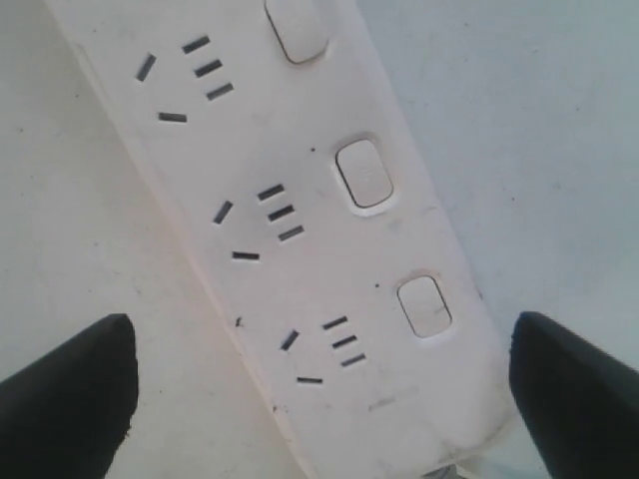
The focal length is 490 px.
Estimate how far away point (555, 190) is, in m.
0.158
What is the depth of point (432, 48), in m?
0.151
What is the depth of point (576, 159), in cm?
15.6
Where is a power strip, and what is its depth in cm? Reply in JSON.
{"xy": [271, 150], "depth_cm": 13.2}
